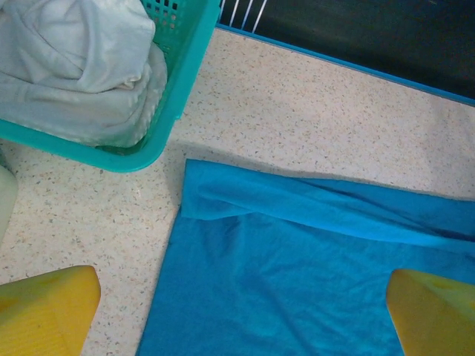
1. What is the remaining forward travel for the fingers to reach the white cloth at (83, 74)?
231 mm
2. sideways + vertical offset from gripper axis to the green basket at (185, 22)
72 mm left, then 83 mm up
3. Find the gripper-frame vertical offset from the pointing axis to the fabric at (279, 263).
171 mm down
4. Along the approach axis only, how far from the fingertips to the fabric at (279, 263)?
189 mm
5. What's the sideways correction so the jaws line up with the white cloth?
159 mm left
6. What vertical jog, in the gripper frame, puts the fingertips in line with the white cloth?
35 mm up
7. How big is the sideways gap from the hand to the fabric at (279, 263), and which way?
44 mm right
